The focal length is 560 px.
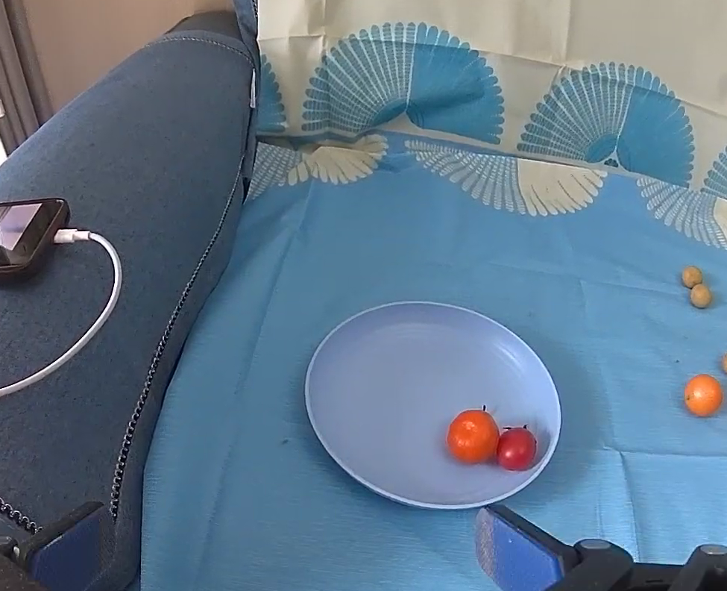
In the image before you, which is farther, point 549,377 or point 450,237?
point 450,237

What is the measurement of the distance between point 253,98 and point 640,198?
1.681ft

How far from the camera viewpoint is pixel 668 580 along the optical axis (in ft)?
0.263

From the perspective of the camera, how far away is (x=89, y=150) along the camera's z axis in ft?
1.337

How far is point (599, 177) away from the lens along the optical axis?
675 mm

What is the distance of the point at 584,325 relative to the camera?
20.10 inches

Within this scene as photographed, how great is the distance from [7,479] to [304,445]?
214 mm

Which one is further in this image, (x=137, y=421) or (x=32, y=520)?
(x=137, y=421)

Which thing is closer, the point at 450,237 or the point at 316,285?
the point at 316,285

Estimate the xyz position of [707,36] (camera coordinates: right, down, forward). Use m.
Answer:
(0.482, -0.372, 0.600)

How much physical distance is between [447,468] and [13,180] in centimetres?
39.6

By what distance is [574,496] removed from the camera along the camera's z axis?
37.1cm

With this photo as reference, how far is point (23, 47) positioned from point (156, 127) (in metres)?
0.629

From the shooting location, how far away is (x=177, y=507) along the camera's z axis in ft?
1.053

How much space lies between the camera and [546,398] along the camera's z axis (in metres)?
0.415

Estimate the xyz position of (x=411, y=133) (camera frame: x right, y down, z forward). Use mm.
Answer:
(66, -213, 710)

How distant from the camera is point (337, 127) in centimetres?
70.0

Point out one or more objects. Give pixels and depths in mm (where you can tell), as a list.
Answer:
- blue sofa armrest (75, 292): 307 mm
- white cable (16, 386)
- red cherry tomato (515, 448): 372 mm
- pale blue plate (388, 353): 453 mm
